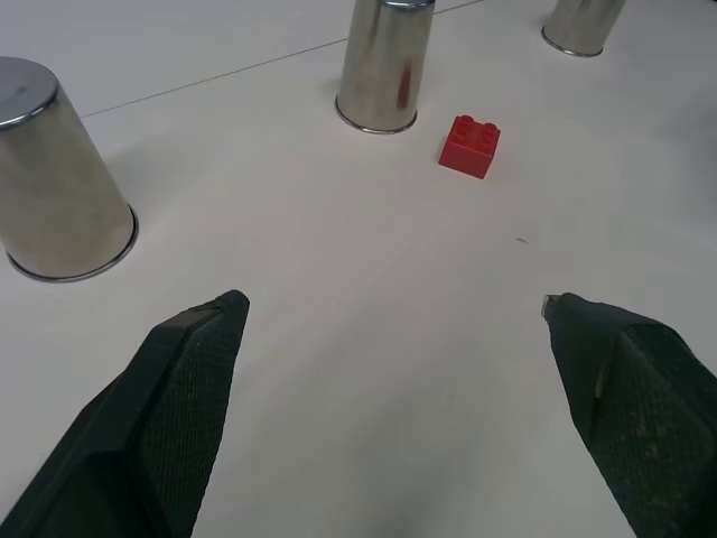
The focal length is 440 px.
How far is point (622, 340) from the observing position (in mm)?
71

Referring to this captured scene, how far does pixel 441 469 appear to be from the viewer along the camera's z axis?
6.54 inches

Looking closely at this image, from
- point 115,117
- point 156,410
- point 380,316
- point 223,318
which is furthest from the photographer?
point 115,117

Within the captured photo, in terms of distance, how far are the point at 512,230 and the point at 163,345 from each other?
0.223m

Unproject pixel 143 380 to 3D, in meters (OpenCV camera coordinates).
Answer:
(-0.031, 0.016, 0.064)

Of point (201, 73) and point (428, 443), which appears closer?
point (428, 443)

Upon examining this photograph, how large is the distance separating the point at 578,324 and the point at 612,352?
0.039ft

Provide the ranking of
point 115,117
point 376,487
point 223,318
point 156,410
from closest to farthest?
point 156,410
point 223,318
point 376,487
point 115,117

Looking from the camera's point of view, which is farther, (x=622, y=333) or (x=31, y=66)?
(x=31, y=66)

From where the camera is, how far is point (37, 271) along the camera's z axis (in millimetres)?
200

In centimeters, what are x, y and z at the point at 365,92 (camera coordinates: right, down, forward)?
(0.5, -11.3, 27.9)

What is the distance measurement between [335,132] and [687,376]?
25.6cm

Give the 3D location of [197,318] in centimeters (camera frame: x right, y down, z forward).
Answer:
(-2.9, 0.9, 8.0)

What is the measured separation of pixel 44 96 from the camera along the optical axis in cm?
16.4

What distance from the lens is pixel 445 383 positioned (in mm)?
185

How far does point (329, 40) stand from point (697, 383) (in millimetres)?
359

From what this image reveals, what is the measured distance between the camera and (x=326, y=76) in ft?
1.061

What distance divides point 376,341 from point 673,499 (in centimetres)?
14.4

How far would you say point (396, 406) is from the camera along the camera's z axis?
7.16 inches

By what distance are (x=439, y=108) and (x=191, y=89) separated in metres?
0.173

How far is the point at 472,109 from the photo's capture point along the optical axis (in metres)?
0.322

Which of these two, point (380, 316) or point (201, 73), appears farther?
point (201, 73)

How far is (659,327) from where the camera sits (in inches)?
2.84
